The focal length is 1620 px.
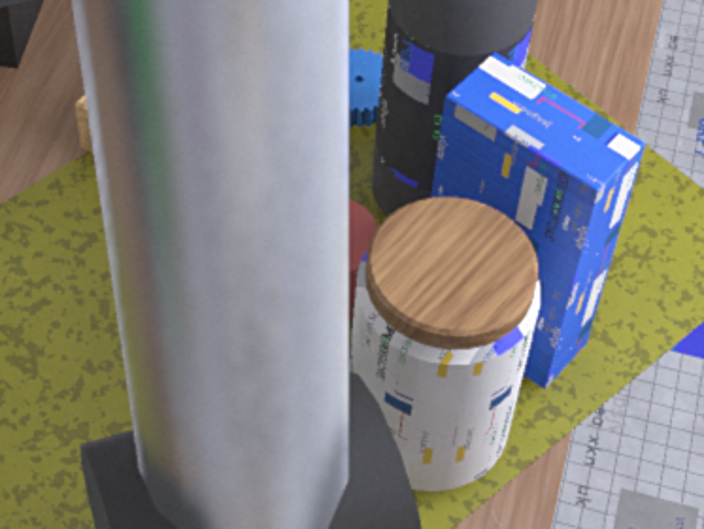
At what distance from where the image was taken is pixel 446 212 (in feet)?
2.488

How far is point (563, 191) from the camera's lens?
2.472 feet

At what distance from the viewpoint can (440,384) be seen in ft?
2.446

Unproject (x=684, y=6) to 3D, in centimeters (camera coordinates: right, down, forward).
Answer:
(48.6, -37.7, 236.5)

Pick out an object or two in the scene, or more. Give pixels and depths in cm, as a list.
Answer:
- jar [446, 333]: 71.9 cm
- box [542, 191]: 76.4 cm

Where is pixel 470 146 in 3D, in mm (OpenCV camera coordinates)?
(57, -57, 779)

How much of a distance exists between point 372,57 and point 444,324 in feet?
1.025

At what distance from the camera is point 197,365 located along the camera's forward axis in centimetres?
52.8

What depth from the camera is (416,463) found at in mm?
806

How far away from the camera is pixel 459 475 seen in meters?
0.818

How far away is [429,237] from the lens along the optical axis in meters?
0.749

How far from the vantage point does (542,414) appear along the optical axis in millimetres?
863
